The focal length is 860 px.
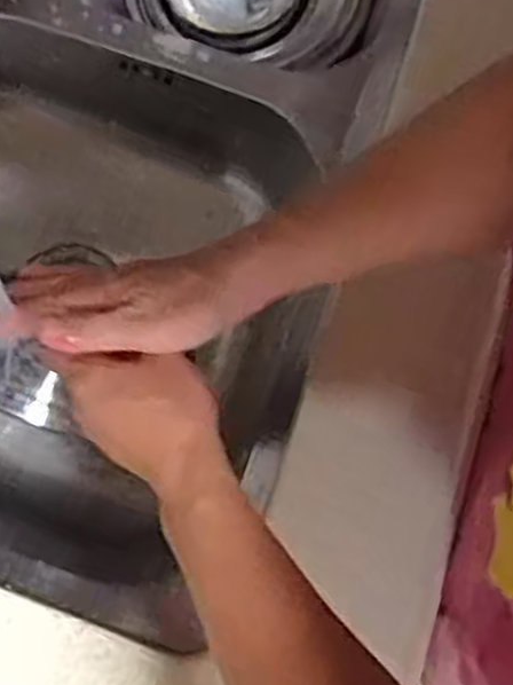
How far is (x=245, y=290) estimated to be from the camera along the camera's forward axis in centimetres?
49.5

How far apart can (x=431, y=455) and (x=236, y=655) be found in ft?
0.899

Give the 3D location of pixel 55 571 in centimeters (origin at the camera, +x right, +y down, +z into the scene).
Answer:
(-14.2, 15.5, 63.3)

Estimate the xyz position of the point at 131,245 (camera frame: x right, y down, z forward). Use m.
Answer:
(-0.121, -0.093, 0.827)

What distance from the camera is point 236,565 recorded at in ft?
1.519

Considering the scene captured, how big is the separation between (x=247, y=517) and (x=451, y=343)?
24.1cm

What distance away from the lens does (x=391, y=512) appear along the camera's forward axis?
68.3cm

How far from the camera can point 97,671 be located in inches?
23.52

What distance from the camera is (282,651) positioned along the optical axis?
0.448 m

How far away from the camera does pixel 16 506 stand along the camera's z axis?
2.437 ft

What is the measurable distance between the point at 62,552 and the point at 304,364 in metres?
0.231

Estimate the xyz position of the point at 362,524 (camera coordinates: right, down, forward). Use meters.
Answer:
(0.074, 0.126, 0.687)

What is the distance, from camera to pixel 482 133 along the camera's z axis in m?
0.457

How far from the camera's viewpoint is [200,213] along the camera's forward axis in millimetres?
827

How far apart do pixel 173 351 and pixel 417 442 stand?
244 mm

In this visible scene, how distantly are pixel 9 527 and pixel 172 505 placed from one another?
0.261m

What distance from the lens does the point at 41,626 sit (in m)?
0.595

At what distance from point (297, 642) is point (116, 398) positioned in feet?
0.495
